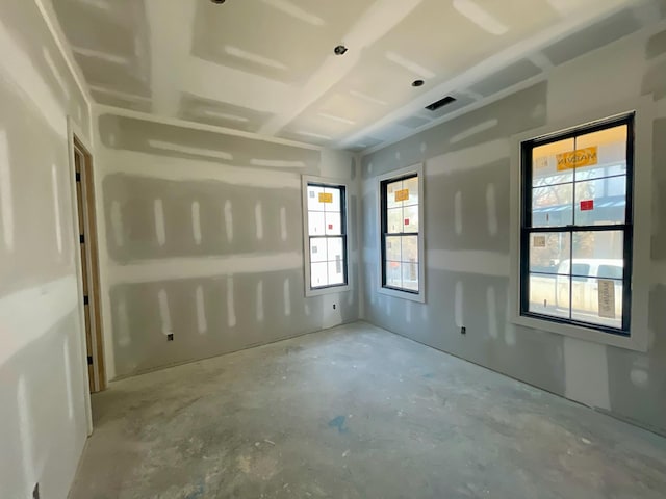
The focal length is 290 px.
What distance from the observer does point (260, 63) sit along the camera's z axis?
7.78ft

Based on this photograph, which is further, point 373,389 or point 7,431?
point 373,389

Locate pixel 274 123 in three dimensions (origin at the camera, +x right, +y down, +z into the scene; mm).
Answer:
(-725, -1560, 3586)

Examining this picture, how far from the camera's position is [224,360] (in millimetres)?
3629

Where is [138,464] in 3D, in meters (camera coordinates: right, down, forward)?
(-1.30, 1.44, 1.94)

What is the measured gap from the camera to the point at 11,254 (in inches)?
50.2

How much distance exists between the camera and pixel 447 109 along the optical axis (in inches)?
131

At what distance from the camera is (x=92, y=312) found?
110 inches

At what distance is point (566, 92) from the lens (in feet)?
8.29

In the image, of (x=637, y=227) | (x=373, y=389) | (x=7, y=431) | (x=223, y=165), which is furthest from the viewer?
(x=223, y=165)

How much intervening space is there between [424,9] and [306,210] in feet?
9.49

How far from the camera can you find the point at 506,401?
2.58 meters

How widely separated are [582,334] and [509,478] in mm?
1448

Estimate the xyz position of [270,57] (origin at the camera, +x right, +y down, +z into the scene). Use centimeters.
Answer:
(-50, -151, 229)

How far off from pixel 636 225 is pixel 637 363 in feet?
3.46

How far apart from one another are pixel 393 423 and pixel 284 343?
7.10 feet

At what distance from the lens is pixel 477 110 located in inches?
126

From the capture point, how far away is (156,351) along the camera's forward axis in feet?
11.1

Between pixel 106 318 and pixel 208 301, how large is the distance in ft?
3.37

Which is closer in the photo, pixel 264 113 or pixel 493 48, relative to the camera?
pixel 493 48

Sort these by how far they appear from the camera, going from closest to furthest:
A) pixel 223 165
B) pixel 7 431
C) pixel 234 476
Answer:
pixel 7 431 < pixel 234 476 < pixel 223 165

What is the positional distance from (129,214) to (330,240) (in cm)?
273

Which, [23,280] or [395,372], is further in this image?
[395,372]
